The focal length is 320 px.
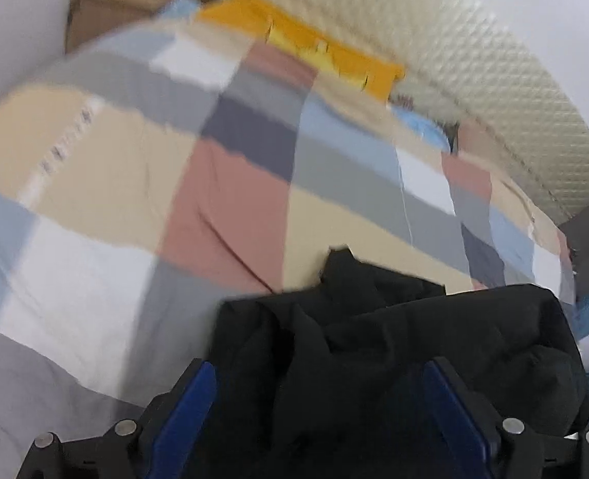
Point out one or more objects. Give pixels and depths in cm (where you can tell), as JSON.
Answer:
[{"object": "black garment", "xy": [377, 354]}, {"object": "yellow cloth", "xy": [305, 39], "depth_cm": 77.7}, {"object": "quilted headboard", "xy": [454, 45], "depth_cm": 83.3}, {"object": "patchwork bedspread", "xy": [120, 173], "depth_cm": 38.7}]

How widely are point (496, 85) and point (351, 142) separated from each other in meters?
0.705

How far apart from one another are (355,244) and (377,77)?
1.944ft

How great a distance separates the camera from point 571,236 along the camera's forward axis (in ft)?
3.937

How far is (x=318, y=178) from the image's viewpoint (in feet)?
1.863

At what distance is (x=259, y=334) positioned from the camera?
30.8cm

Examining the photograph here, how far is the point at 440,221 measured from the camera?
0.689m

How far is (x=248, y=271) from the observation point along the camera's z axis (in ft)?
1.313

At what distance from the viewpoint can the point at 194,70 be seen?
581mm

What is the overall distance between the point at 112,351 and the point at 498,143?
132.0cm

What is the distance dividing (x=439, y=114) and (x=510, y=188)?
373mm

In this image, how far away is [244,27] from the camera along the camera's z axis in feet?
2.293

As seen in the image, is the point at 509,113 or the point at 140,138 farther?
the point at 509,113

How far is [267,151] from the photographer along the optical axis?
542 mm

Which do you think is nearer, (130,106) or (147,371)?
(147,371)

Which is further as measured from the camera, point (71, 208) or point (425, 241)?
point (425, 241)

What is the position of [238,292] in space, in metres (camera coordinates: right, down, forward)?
(-0.068, 0.063, 0.376)

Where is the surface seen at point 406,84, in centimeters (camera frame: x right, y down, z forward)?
(37.7, -56.0, 97.8)
